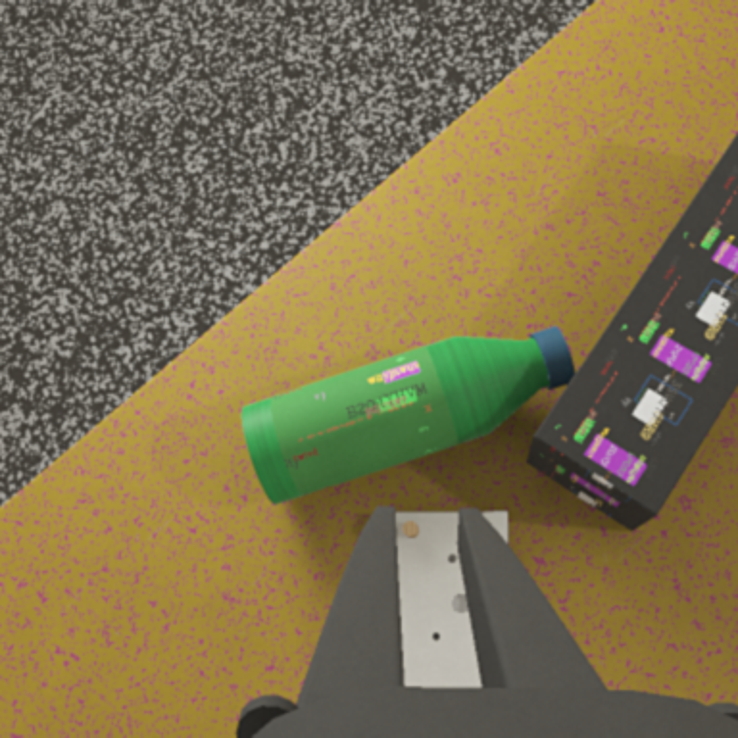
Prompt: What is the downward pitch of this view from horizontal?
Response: 71 deg

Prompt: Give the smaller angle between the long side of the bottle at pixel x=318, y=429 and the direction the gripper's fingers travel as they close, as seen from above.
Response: 18 deg

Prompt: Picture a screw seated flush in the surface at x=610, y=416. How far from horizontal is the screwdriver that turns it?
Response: 90 deg

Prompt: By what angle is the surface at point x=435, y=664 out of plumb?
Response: 90 deg

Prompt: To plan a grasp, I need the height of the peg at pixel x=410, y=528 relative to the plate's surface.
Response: 1.1 cm

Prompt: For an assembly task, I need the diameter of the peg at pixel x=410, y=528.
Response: 0.7 cm

